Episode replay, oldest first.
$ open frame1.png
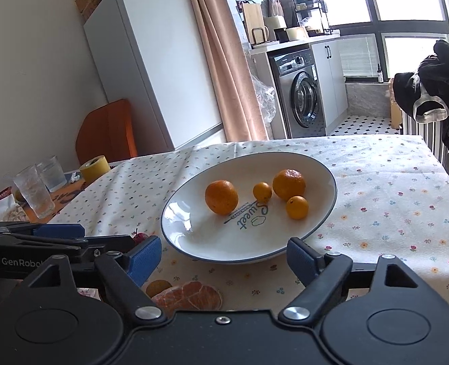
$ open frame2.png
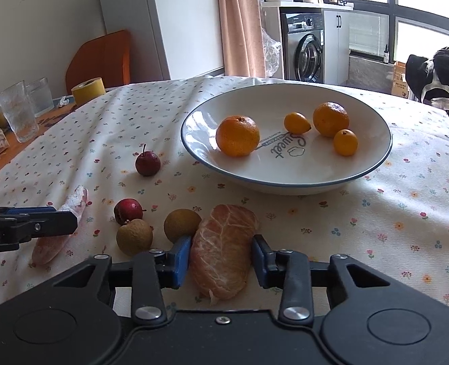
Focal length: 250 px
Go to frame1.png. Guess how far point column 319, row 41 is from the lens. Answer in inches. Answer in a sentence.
The distance between the lens and point column 319, row 41 is 74.0 in.
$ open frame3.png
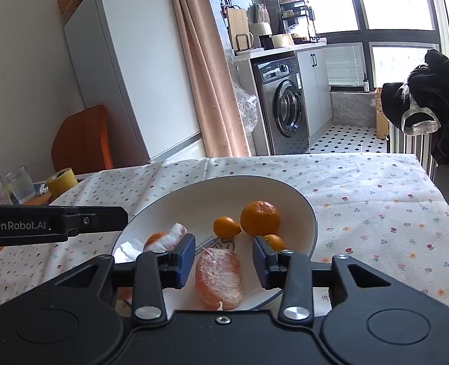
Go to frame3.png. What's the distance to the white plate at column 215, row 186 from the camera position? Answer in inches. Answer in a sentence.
From where the picture was taken, the white plate at column 215, row 186 is about 12.6 in away.
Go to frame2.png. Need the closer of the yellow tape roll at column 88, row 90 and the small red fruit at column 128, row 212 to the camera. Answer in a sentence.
Between the yellow tape roll at column 88, row 90 and the small red fruit at column 128, row 212, the lens is nearest to the small red fruit.
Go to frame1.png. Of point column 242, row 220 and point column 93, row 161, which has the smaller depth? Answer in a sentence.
From the camera's viewpoint, the closer of point column 242, row 220 and point column 93, row 161 is point column 242, row 220.
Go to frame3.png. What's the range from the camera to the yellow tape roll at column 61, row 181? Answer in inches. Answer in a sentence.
Relative to the camera, the yellow tape roll at column 61, row 181 sits at a depth of 20.3 in.
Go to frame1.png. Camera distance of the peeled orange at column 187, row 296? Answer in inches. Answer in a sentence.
The camera sees the peeled orange at column 187, row 296 at a depth of 7.9 in.
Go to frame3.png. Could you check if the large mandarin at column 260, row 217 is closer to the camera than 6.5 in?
No.
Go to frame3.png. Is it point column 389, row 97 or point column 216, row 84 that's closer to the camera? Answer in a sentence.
Of point column 389, row 97 and point column 216, row 84, the camera is closer to point column 389, row 97.
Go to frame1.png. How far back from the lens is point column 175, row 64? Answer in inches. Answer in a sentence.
In camera coordinates, point column 175, row 64 has a depth of 41.2 in.
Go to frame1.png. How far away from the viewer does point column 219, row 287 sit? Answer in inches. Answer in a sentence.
The camera is separated from point column 219, row 287 by 8.9 in.
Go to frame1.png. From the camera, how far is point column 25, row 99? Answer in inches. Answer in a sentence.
The image puts point column 25, row 99 at a depth of 39.1 in.
